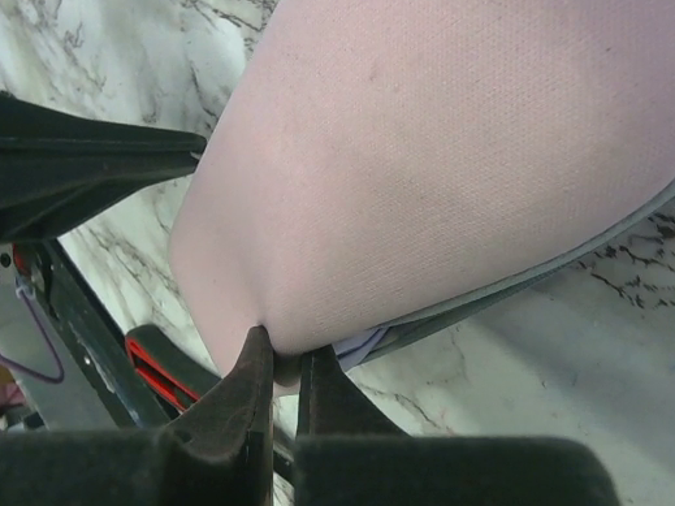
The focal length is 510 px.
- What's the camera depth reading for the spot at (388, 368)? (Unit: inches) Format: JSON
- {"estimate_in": 7.5}
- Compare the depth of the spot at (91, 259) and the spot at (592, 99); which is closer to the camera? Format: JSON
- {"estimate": "spot at (592, 99)"}
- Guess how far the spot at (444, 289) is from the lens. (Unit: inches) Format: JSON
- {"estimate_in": 4.0}
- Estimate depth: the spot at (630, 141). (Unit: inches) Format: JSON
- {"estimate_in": 3.0}
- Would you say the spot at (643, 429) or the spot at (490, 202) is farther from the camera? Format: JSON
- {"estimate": "spot at (643, 429)"}
